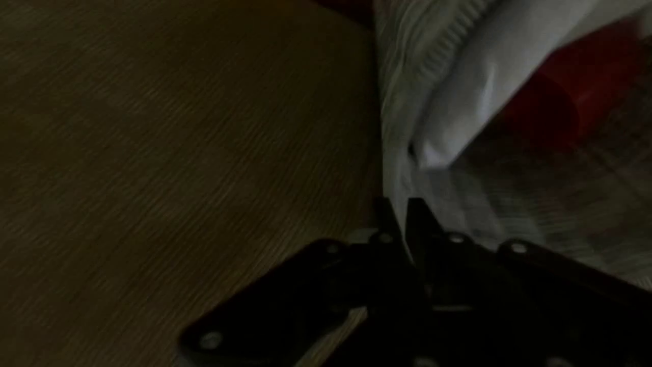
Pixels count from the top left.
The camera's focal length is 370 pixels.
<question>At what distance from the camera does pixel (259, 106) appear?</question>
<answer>0.274 m</answer>
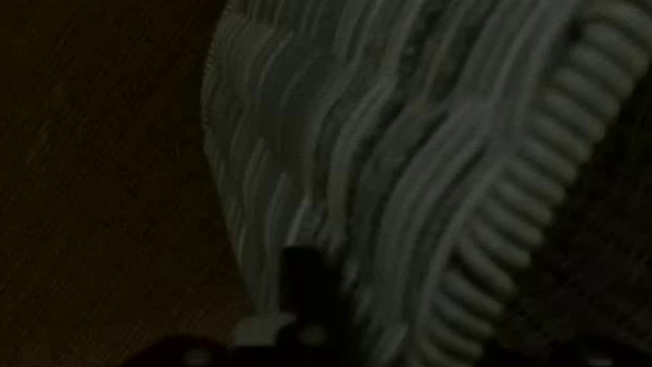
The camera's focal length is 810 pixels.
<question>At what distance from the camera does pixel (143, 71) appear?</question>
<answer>0.419 m</answer>
